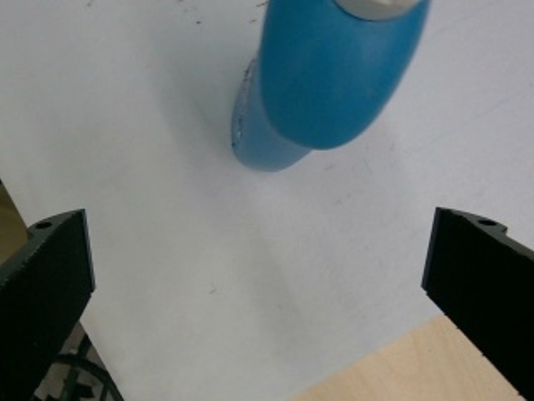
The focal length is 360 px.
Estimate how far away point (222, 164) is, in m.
0.28
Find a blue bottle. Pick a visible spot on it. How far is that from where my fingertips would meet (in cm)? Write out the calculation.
Where the fingertips would meet: at (246, 221), depth ≈ 11.2 cm
Blue bottle: at (326, 71), depth ≈ 11.4 cm
Ahead = object depth − fingertip depth = 11.4 − 11.2 = 0.2 cm
Right of the fingertips ≈ 2.5 cm
Down from the fingertips ≈ -4.7 cm
Distance = √(ahead² + right² + down²) = √(0.2² + 2.5² + (-4.7)²) = 5.3 cm
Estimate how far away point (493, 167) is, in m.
0.29
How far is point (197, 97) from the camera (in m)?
0.28
